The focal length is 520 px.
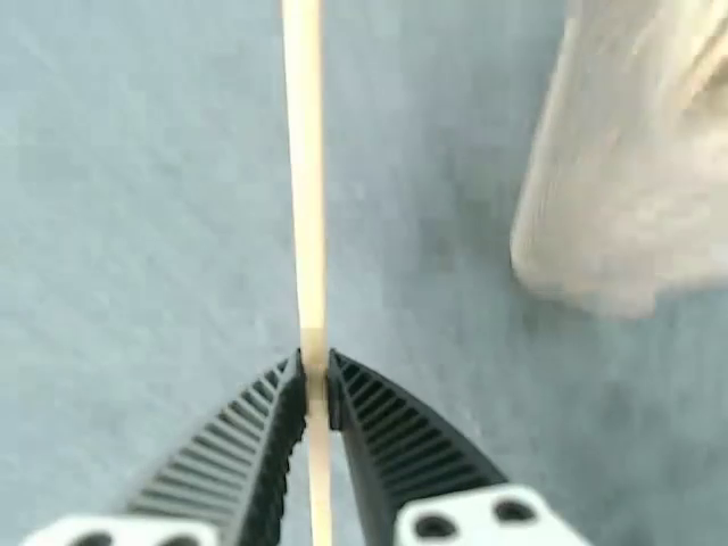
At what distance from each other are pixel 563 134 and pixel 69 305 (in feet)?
0.86

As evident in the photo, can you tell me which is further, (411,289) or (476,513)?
(411,289)

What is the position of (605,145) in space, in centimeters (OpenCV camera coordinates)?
(11.0, -5.3, 22.6)

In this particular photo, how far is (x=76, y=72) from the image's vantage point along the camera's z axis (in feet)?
0.86

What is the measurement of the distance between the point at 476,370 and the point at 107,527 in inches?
7.34

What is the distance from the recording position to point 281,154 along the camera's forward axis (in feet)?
0.83

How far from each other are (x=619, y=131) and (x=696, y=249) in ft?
0.20

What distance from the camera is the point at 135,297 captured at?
27.0 cm

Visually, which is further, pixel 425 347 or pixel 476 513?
pixel 425 347

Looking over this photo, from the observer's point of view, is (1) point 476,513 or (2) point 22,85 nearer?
(1) point 476,513

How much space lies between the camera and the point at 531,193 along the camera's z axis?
23.2cm

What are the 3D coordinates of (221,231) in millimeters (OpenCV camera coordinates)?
(-65, -18, 259)

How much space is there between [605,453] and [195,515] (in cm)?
20.6

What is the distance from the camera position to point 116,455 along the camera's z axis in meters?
0.27

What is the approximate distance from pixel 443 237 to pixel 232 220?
0.10 m

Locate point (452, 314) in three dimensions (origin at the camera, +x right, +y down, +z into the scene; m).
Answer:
(0.046, 0.022, 0.237)

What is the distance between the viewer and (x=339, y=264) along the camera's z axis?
24.5 centimetres

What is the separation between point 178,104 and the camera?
258 millimetres

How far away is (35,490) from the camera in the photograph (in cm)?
27.5

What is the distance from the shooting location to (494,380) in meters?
0.23

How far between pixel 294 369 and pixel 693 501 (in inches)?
8.09
